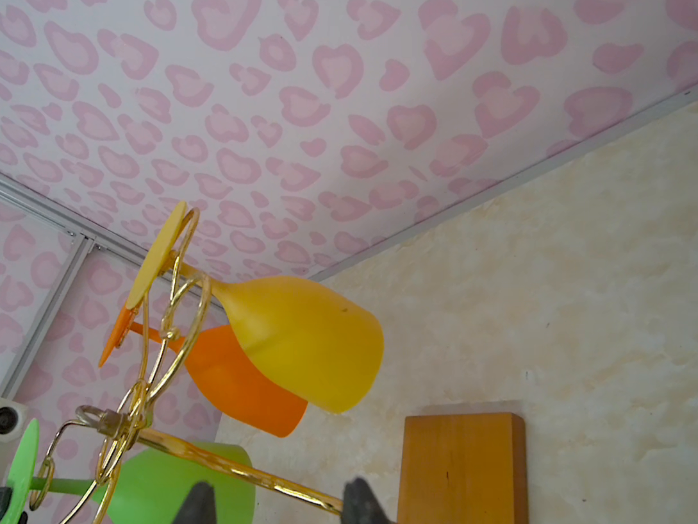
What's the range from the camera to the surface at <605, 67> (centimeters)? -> ~45.9 centimeters
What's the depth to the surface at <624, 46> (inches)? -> ~17.4 inches
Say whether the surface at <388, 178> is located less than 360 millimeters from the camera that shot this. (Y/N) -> N
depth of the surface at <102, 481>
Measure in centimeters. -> ~22.0 centimeters
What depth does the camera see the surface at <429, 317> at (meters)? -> ~0.555 meters
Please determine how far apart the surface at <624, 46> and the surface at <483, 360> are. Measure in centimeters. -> ~30.1 centimeters
